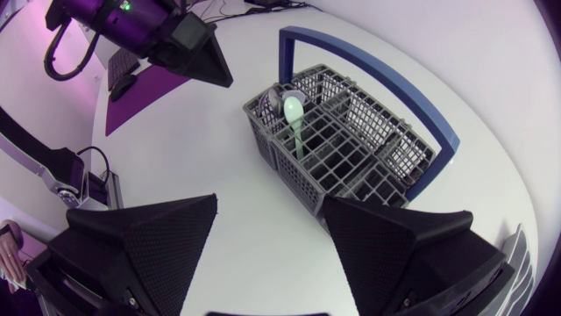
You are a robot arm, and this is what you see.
Measured from the camera, the basket at (351, 149) is 20.9cm away.
Measured from the camera, the spot at (193, 54) is 13.3cm away.
Measured from the camera, the spot at (259, 71) is 48.0cm away.
Measured from the camera, the spot at (191, 260) is 7.4cm away.
Measured from the camera, the spot at (390, 65) is 46.1cm away.
